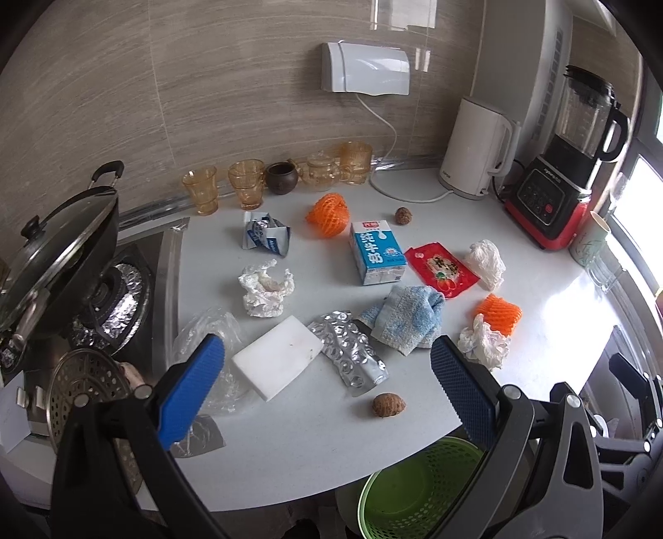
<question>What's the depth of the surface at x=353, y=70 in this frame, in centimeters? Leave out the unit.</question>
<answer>38</answer>
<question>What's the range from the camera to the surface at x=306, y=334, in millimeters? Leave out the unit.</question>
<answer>307</answer>
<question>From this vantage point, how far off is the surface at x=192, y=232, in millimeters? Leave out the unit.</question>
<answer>457</answer>
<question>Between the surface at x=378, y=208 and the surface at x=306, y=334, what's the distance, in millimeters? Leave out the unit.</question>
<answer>324</answer>
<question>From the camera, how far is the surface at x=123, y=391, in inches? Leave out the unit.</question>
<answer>9</answer>
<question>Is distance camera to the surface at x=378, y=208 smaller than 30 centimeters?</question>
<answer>No</answer>
